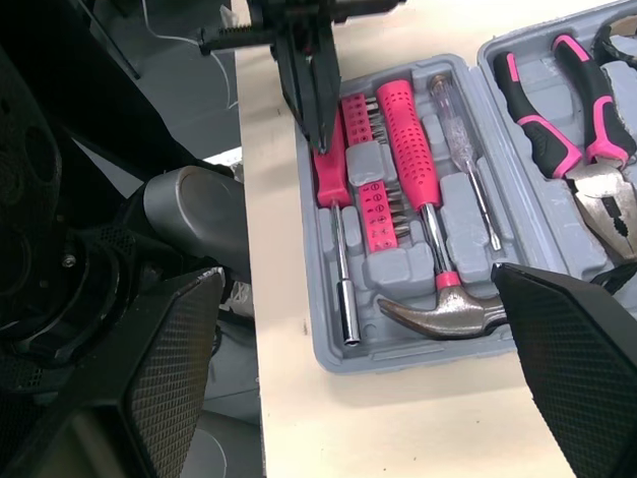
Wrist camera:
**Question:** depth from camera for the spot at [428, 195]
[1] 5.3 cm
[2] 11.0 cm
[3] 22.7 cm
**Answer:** [3]

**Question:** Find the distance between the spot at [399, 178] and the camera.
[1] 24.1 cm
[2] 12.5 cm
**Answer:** [1]

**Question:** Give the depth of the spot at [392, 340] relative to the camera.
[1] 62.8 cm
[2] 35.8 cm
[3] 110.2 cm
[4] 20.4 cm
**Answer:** [4]

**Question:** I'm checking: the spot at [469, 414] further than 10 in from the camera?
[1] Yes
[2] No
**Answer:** [2]

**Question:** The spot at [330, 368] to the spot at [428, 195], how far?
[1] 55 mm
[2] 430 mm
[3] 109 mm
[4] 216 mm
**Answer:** [3]

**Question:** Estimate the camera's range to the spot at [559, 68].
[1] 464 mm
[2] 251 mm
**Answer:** [2]

